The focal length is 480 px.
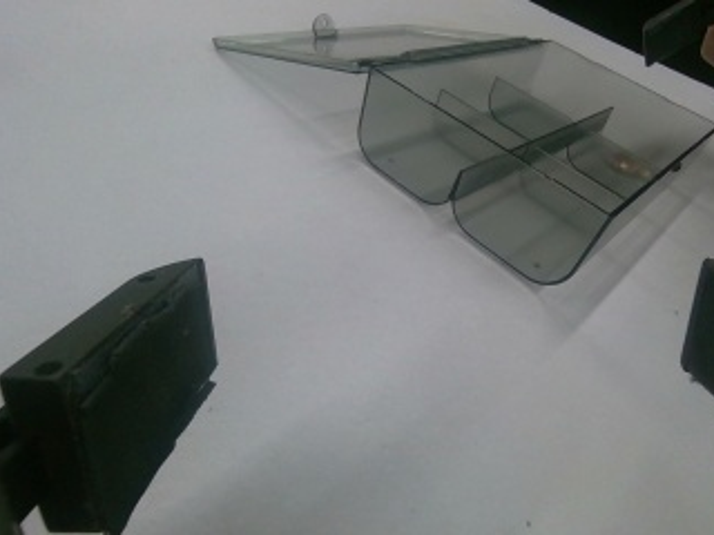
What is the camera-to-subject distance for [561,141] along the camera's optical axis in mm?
269

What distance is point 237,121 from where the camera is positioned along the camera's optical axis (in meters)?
0.240

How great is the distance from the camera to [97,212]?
17.6 centimetres

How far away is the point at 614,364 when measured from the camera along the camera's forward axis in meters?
0.171

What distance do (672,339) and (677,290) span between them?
0.037 m

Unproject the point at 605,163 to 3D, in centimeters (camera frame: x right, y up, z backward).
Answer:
(15.7, 6.6, -29.2)

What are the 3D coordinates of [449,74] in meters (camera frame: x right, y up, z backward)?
(0.051, 0.105, -0.259)

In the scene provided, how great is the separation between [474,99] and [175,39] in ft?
0.595

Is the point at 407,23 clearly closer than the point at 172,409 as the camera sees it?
No

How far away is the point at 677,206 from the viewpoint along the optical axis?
0.277 meters

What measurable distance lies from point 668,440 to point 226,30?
0.329 metres

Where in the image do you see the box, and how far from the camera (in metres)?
(505, 157), 0.181 metres

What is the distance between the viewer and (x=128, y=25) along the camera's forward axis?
0.956ft

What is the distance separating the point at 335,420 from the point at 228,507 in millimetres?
34

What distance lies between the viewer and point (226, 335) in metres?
0.149

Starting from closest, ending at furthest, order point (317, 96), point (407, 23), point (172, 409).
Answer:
point (172, 409) < point (317, 96) < point (407, 23)

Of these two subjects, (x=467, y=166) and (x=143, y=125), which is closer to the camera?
(x=467, y=166)

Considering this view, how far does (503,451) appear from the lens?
0.451 ft
